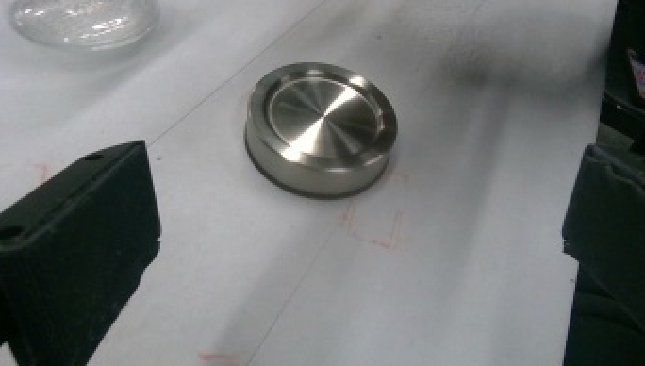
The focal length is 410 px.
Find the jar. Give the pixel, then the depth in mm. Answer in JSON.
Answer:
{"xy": [78, 4], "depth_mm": 233}

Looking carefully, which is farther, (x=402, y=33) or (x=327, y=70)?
(x=402, y=33)

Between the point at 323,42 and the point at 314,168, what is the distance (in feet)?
0.38

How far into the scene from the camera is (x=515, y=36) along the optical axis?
309mm

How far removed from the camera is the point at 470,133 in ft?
0.77

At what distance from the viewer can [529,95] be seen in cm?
26.8

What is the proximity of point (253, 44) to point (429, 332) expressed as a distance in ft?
0.60

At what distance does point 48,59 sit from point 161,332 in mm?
155

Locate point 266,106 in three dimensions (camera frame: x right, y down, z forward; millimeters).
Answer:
(-26, -35, 192)

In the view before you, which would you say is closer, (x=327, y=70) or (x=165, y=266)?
(x=165, y=266)

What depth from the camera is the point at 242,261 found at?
16.4 cm

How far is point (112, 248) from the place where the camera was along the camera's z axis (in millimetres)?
70

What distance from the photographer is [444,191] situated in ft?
0.67

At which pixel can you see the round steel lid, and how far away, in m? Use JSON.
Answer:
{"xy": [319, 129], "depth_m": 0.189}

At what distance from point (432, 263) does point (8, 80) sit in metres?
0.21

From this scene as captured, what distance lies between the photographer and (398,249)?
0.18 m

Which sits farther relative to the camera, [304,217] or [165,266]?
[304,217]

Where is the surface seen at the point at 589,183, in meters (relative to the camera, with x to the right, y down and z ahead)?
(0.052, 0.000, 0.077)

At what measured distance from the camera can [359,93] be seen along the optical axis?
8.17 inches
